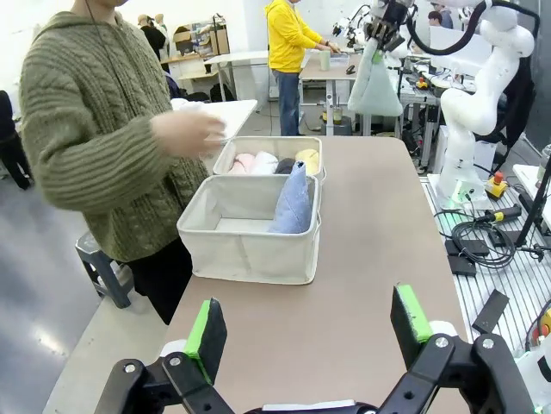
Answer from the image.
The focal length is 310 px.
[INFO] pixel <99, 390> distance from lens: 124.5 cm
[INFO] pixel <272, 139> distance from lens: 93.2 cm
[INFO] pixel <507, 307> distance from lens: 66.1 cm
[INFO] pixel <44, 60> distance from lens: 39.7 cm
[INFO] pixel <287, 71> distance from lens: 258.3 cm
